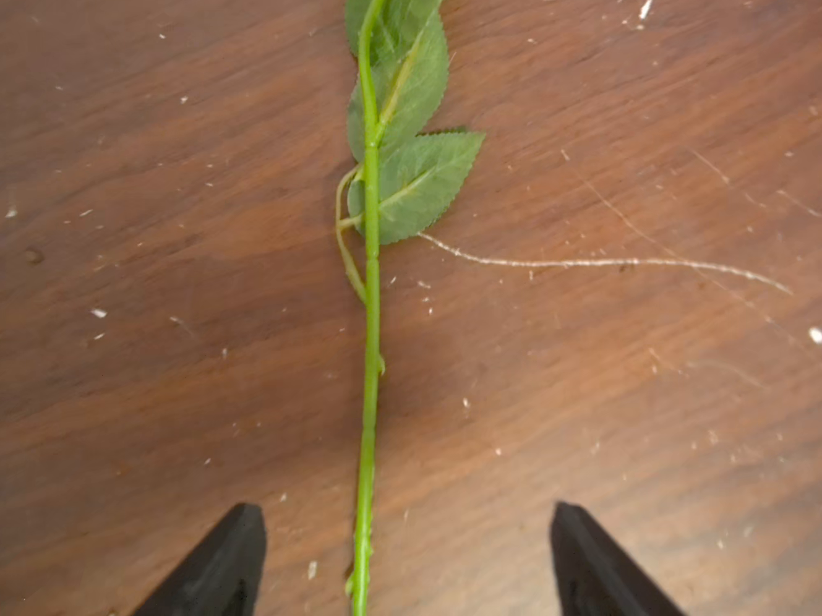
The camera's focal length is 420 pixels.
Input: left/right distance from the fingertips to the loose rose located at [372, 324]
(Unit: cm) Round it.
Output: Left: 1 cm.
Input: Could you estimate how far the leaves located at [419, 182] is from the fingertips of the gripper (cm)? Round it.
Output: About 10 cm.
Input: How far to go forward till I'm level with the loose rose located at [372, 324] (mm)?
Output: About 64 mm.
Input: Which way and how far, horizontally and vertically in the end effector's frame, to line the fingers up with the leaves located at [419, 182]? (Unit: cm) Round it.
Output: Right: 1 cm, then up: 5 cm.
